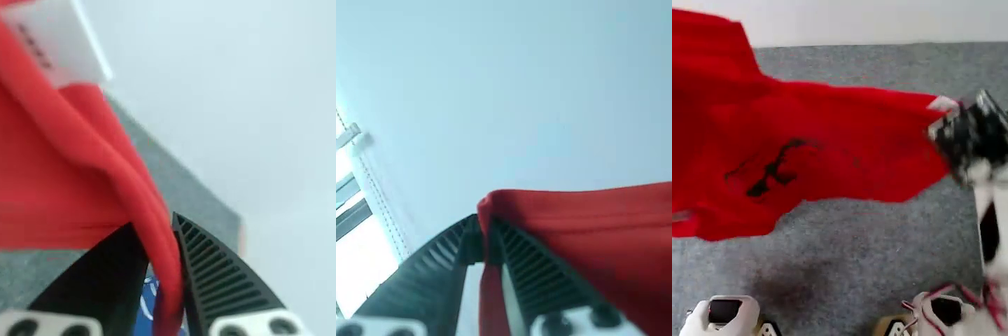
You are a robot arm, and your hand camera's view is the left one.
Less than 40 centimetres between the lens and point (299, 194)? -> no
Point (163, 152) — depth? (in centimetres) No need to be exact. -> 65
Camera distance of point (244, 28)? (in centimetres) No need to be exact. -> 46
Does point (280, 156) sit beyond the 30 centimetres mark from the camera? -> yes
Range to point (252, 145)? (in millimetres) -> 595
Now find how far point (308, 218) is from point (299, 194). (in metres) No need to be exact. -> 0.05
